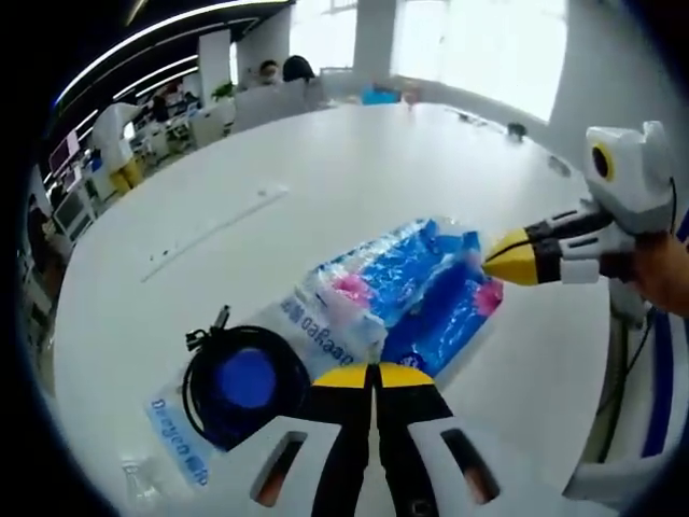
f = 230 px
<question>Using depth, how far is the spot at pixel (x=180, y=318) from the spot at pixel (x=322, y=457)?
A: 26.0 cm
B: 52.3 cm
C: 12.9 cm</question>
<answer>A</answer>
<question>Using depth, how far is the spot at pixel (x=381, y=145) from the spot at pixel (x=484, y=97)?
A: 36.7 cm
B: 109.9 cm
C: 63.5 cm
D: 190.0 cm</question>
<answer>D</answer>
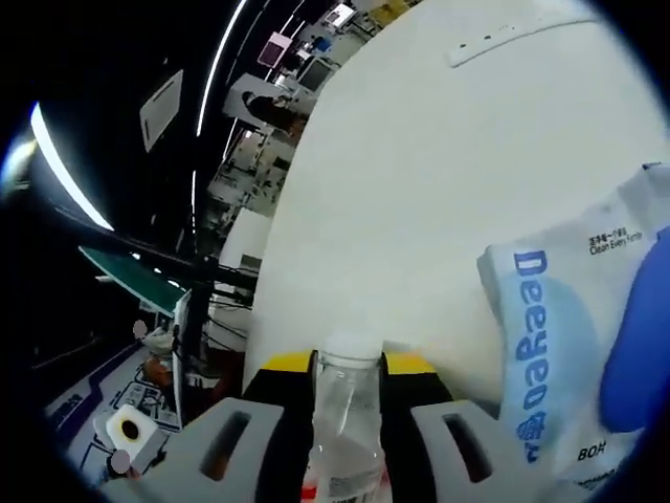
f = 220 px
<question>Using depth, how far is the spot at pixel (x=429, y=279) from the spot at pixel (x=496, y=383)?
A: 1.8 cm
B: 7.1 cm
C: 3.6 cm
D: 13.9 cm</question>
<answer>B</answer>
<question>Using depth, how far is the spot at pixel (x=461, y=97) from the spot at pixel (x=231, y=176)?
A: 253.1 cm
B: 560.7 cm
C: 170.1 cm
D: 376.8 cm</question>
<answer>B</answer>
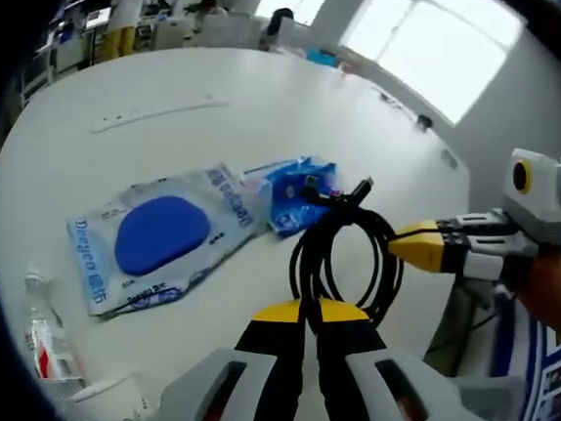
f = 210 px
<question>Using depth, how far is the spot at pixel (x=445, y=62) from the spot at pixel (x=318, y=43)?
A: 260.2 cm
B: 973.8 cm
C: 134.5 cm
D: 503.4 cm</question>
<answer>C</answer>
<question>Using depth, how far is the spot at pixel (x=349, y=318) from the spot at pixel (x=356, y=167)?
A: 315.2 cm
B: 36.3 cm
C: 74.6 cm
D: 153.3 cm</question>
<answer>B</answer>
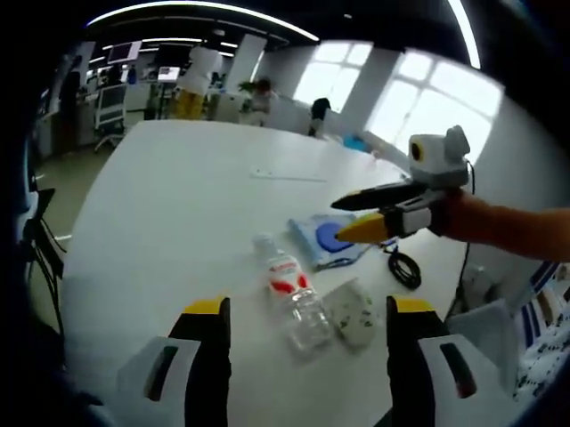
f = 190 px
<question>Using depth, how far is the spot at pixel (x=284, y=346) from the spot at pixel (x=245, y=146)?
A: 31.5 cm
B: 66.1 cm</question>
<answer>B</answer>
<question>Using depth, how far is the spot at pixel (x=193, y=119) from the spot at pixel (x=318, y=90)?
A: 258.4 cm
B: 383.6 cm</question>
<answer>A</answer>
